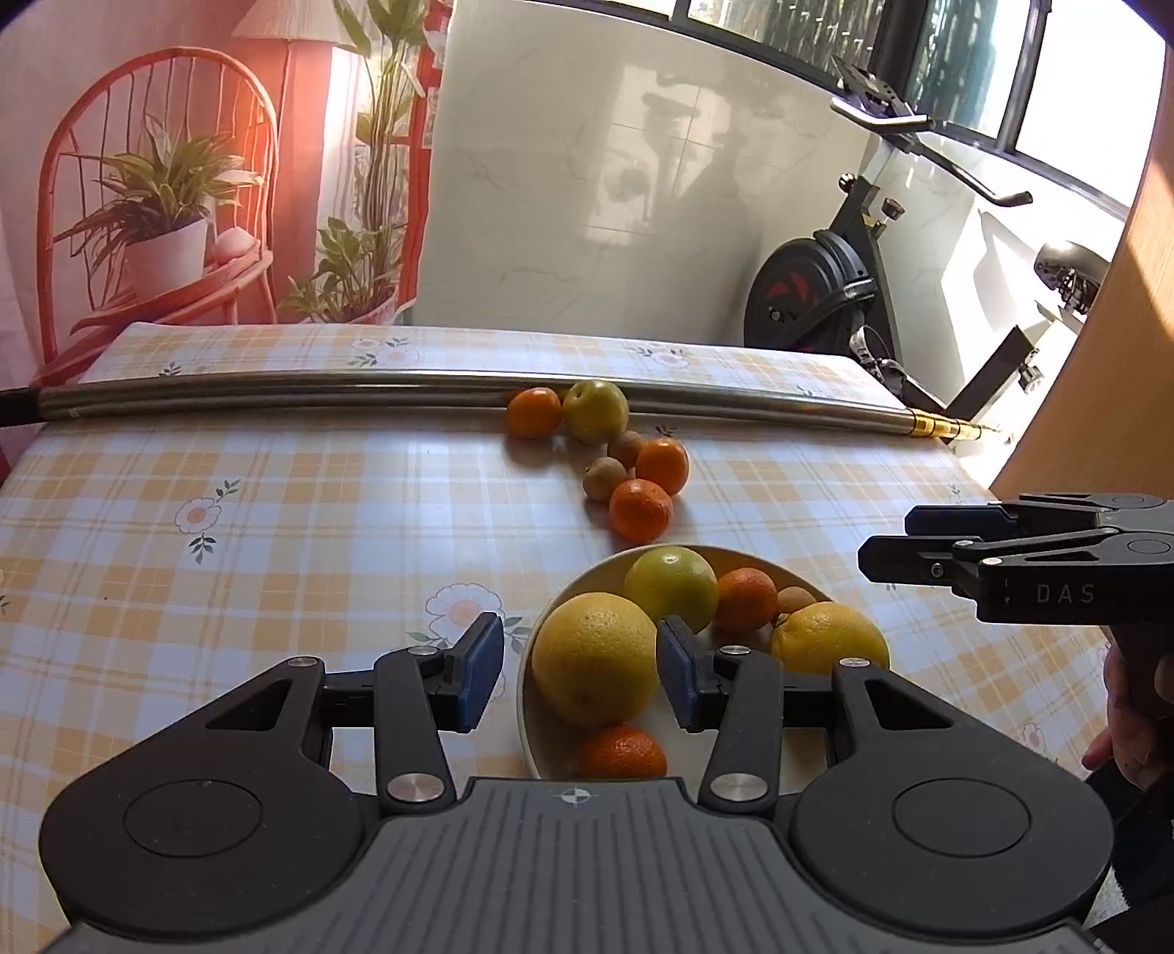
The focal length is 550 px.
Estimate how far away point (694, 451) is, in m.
0.419
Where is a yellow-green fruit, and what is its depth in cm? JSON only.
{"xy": [593, 660], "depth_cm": 19.9}
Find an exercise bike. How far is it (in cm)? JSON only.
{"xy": [821, 296], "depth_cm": 119.1}
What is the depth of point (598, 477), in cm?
34.1
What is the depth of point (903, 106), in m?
0.930
